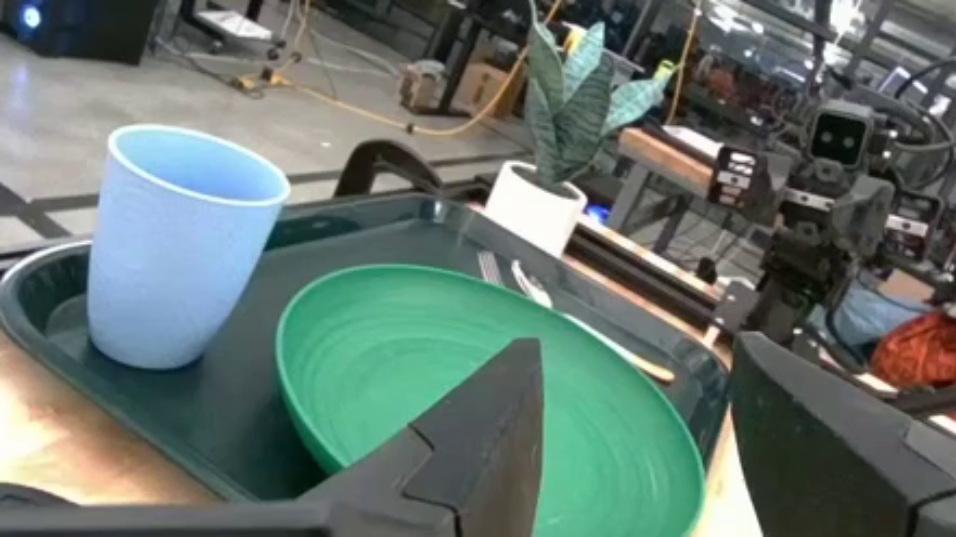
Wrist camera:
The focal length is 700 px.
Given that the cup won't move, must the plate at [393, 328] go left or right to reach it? left
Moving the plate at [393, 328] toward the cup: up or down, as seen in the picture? up
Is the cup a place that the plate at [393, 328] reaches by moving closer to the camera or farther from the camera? closer
